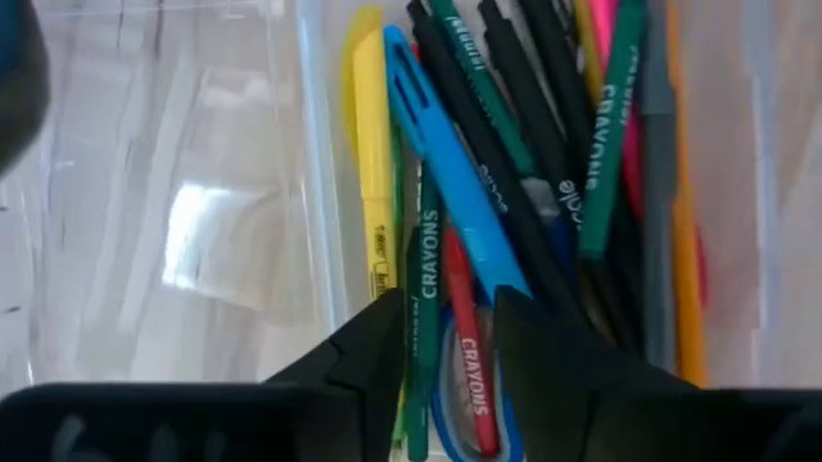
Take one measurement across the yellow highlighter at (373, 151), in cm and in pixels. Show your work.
Physical span ≈ 1.2 cm
Opposite edges: (355, 153), (391, 151)
Span in pixels = √((391 - 355)² + (153 - 151)²) = 36 px
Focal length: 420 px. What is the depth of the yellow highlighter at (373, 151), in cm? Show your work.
Distance = focal length · physical span / span in pixels = 420 · 1.2 / 36 = 14.0 cm
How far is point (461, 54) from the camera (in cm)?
13.9
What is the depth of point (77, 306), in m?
0.207
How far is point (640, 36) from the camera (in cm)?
12.4
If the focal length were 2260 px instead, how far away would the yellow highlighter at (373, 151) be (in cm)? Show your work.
Distance = focal length · physical span / span in pixels = 2260 · 1.2 / 36 = 75.3 cm
